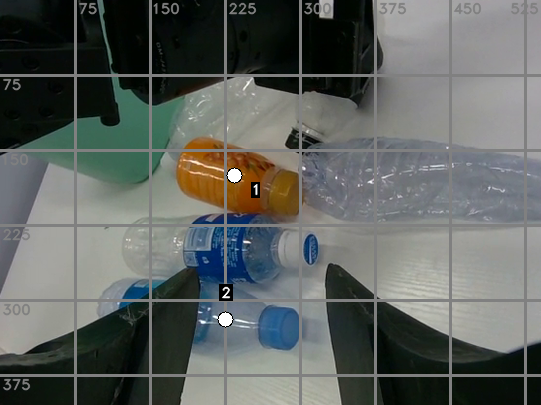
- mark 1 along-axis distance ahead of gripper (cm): 16.7
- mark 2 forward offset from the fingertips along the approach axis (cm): 6.0
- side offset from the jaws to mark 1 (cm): left 2.9
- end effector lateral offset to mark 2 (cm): left 3.5
